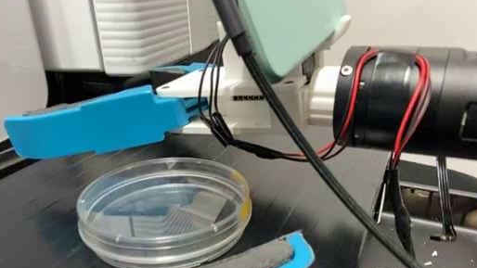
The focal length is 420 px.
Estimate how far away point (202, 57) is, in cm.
53.9
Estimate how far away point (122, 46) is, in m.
0.393
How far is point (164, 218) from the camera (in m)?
0.231
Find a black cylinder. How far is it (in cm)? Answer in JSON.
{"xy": [469, 81], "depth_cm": 19.5}
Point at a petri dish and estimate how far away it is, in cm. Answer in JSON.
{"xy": [165, 215], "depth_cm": 23.4}
